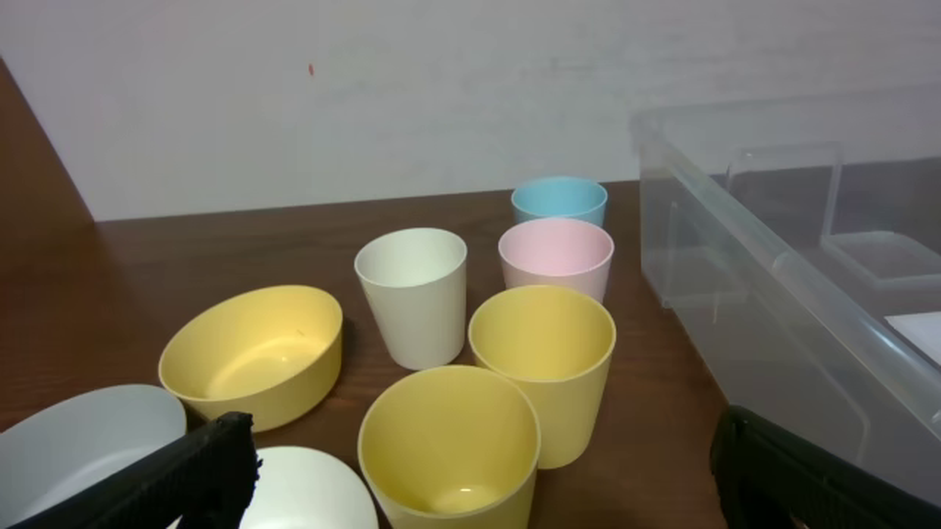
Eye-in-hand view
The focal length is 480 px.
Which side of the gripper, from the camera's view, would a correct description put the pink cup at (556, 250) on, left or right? right
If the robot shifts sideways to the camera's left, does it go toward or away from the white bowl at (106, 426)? toward
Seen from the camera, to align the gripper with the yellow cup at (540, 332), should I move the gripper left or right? right
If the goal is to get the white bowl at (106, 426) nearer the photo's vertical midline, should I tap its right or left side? left
